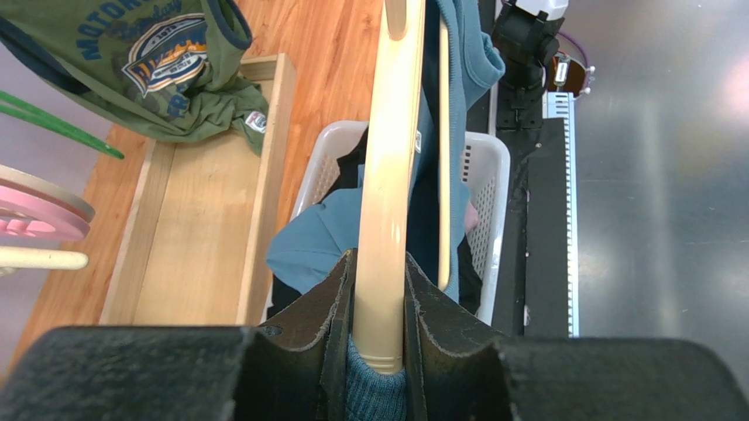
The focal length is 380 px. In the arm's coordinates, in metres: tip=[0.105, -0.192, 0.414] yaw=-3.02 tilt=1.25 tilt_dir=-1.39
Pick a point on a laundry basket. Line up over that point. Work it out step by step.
Laundry basket: at (484, 177)
Where the gripper would land: (378, 262)
Offset right in the picture ≈ 0.081 m
Offset up in the picture ≈ 0.206 m
Picture right, in the arm's axes = (cos(yaw), sin(yaw)) = (cos(-3.02), sin(-3.02)) = (-0.993, -0.121)
Picture up, in the arm's axes = (-sin(yaw), cos(yaw)) = (0.121, -0.993)
Move = offset right × picture right + offset up × picture up = 0.081 × (-0.993, -0.121) + 0.206 × (0.121, -0.993) = (-0.056, -0.214) m
Goal = tip + move = (0.105, -0.192) + (-0.056, -0.214) = (0.049, -0.406) m
Distance to move = √((-0.056)² + (-0.214)²) = 0.221 m
Lined up already (within 0.02 m)? 0.221 ≥ 0.02, so no
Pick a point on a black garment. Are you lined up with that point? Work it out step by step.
Black garment: at (347, 182)
Where the gripper would land: (378, 262)
Offset right in the picture ≈ -0.095 m
Offset up in the picture ≈ 0.176 m
Picture right, in the arm's axes = (cos(yaw), sin(yaw)) = (cos(-3.02), sin(-3.02)) = (-0.993, -0.121)
Picture up, in the arm's axes = (-sin(yaw), cos(yaw)) = (0.121, -0.993)
Move = offset right × picture right + offset up × picture up = -0.095 × (-0.993, -0.121) + 0.176 × (0.121, -0.993) = (0.116, -0.163) m
Goal = tip + move = (0.105, -0.192) + (0.116, -0.163) = (0.221, -0.355) m
Distance to move = √(0.116² + (-0.163)²) = 0.200 m
Lined up (within 0.02 m)? 0.200 ≥ 0.02, so no
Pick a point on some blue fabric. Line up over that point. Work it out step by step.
Blue fabric: at (318, 235)
Where the gripper would land: (378, 262)
Offset right in the picture ≈ -0.118 m
Offset up in the picture ≈ 0.097 m
Picture right, in the arm's axes = (cos(yaw), sin(yaw)) = (cos(-3.02), sin(-3.02)) = (-0.993, -0.121)
Picture up, in the arm's axes = (-sin(yaw), cos(yaw)) = (0.121, -0.993)
Move = offset right × picture right + offset up × picture up = -0.118 × (-0.993, -0.121) + 0.097 × (0.121, -0.993) = (0.129, -0.082) m
Goal = tip + move = (0.105, -0.192) + (0.129, -0.082) = (0.234, -0.274) m
Distance to move = √(0.129² + (-0.082)²) = 0.153 m
Lined up already (within 0.02 m)? 0.153 ≥ 0.02, so no
